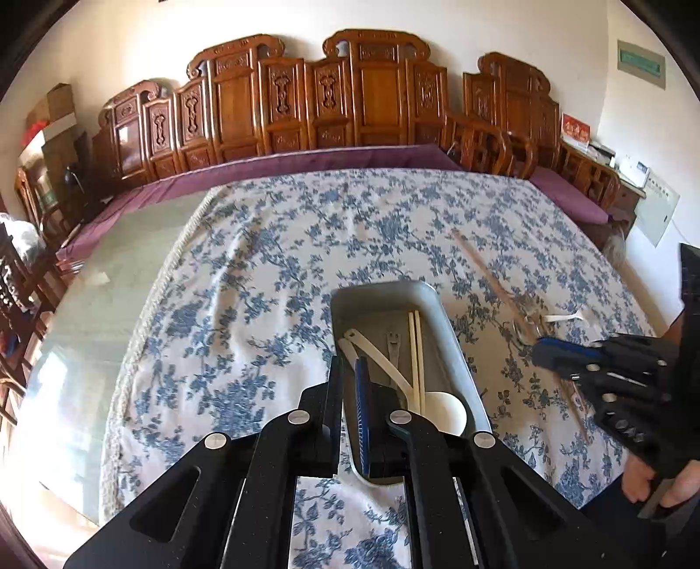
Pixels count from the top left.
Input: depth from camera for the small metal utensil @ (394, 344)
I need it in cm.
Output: 31.0 centimeters
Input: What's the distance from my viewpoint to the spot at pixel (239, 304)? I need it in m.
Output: 0.359 meters
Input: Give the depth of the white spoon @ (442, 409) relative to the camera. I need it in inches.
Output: 9.3 inches
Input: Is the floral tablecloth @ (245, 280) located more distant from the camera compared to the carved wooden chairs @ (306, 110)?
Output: No
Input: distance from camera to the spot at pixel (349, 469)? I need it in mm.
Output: 218 millimeters
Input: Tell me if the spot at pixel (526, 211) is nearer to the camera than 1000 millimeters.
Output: Yes
